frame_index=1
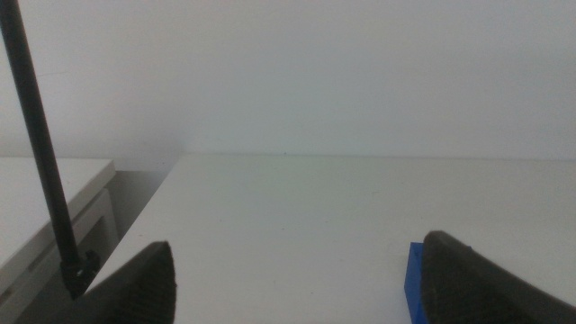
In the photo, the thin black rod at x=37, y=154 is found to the left of the gripper.
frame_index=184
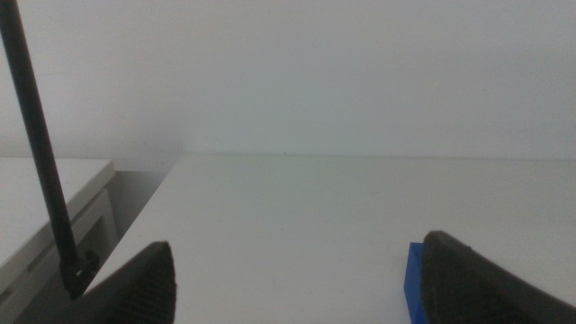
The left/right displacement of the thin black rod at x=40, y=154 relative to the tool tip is 10.1 inches left.
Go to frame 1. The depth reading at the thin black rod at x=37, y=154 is 16.5 inches.
